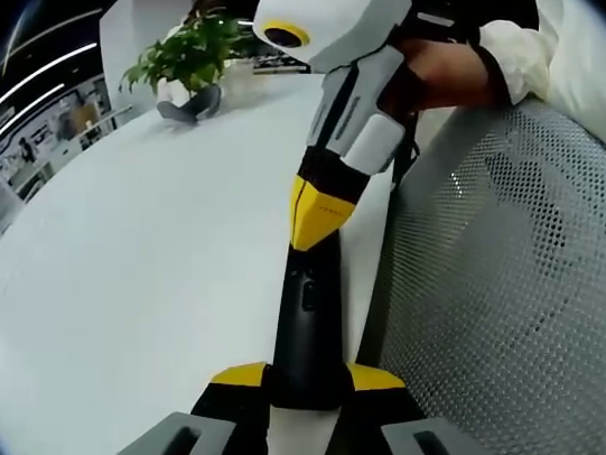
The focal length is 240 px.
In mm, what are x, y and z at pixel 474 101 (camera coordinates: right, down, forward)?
(114, -89, 112)

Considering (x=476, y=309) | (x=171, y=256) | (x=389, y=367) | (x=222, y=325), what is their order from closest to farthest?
(x=476, y=309), (x=389, y=367), (x=222, y=325), (x=171, y=256)

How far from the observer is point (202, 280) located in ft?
0.549

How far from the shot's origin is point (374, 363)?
0.387 ft

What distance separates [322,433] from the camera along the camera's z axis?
0.290 feet

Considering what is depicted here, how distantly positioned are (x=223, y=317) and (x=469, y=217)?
0.578ft

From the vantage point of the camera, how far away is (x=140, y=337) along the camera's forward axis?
129mm

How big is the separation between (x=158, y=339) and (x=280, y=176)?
0.212m

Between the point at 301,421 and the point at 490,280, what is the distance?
0.412 ft

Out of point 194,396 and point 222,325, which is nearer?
point 194,396

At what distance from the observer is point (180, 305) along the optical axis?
0.495 feet

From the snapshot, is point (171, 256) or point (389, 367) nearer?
point (389, 367)

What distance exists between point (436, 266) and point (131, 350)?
222 mm

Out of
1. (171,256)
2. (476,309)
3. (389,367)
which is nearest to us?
(476,309)

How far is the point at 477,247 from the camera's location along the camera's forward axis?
4.36 inches

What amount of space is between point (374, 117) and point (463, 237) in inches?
3.69

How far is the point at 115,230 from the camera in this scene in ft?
0.720

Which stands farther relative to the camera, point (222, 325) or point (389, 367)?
point (222, 325)

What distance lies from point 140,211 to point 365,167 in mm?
266

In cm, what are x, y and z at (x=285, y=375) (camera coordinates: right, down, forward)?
(-0.9, 7.0, 9.6)

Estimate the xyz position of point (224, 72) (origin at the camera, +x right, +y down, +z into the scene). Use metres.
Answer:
(-0.208, -0.413, 0.503)

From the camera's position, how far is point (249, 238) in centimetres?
20.0

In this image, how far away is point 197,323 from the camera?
0.141 meters
